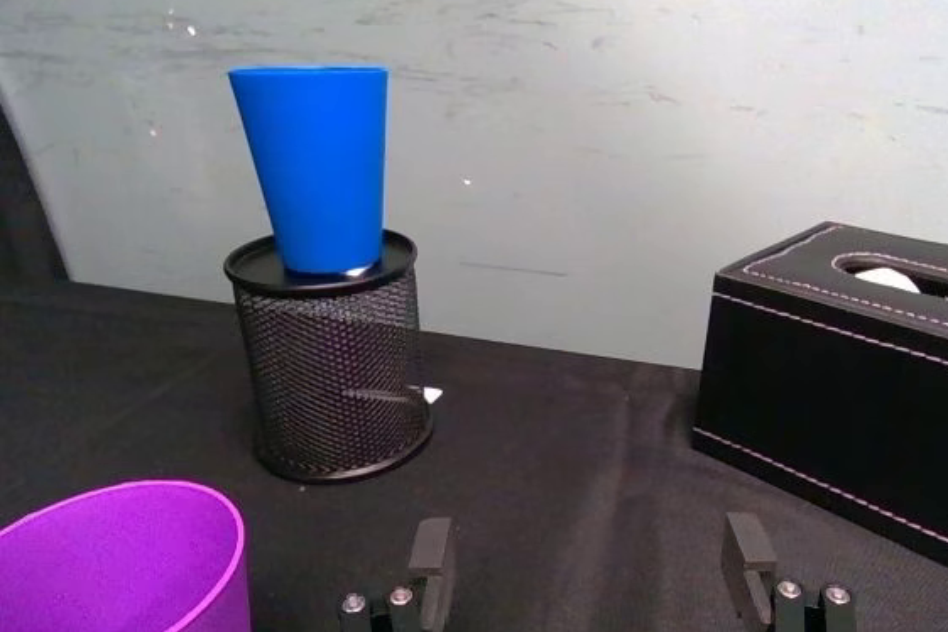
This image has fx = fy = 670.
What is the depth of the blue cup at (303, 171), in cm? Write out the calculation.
Physical size ≈ 5.1 cm
Opposite edges: (256, 171), (384, 171)
Size in the image = 384 - 256 = 128 px
Distance from the camera = focal length * physical size / size in the image = 670 * 5.1 / 128 = 26.7 cm
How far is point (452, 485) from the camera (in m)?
0.308
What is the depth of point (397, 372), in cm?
30.6
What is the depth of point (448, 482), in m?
0.310
